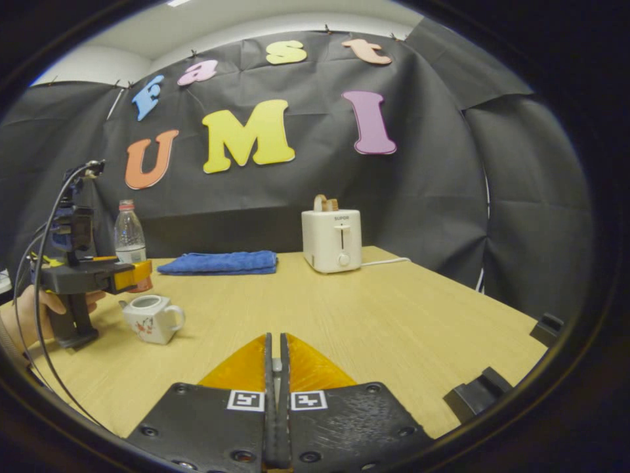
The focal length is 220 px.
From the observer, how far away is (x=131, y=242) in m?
0.257

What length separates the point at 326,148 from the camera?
67.6 centimetres

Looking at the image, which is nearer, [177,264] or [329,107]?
[177,264]

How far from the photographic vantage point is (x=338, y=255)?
499 millimetres

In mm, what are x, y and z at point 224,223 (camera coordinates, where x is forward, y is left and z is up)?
(718, 331, 58)

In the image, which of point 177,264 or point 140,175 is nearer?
point 177,264

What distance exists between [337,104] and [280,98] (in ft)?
0.763

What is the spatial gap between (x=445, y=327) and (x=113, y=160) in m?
1.438

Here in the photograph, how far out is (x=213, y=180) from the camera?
71.0 centimetres

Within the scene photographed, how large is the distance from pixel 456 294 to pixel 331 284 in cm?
26.6

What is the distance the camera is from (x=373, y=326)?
0.260 metres

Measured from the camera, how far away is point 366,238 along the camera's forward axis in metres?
0.761

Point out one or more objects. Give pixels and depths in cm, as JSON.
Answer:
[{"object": "bottle", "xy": [128, 236], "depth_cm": 25.4}, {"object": "wooden table", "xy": [380, 316], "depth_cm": 28.5}, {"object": "small white teapot", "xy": [153, 318], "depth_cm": 17.1}]

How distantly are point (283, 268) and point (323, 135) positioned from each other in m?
0.531

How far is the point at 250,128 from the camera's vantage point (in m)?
0.688

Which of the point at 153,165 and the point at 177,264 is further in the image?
the point at 153,165

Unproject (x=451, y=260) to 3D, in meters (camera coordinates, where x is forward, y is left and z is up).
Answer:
(0.668, -0.519, -0.095)

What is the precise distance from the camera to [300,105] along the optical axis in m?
0.670
